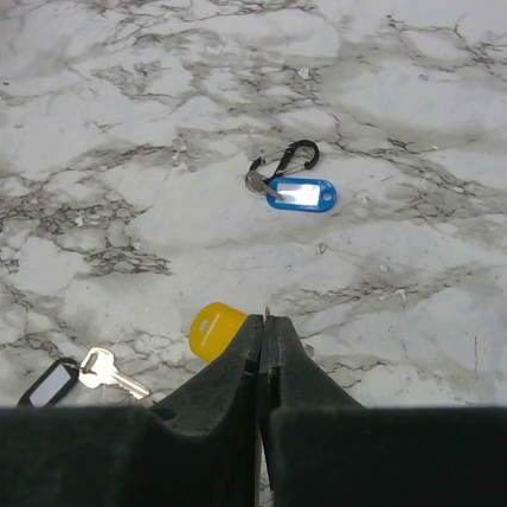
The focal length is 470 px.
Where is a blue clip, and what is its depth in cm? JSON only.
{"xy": [305, 194], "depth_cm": 31.4}
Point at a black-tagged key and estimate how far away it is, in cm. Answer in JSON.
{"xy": [57, 380], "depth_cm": 29.7}
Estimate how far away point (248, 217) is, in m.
0.321
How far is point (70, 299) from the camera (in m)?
0.322
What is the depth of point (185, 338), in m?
0.295
